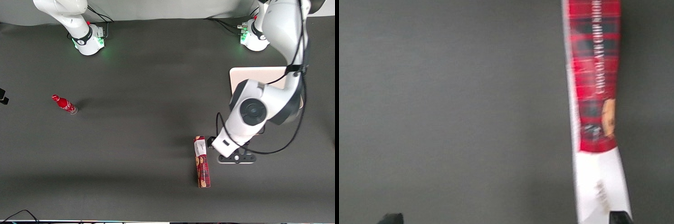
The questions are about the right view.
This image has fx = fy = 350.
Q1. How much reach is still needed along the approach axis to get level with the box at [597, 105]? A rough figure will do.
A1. 0.11m

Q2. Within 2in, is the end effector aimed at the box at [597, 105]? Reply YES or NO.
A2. NO

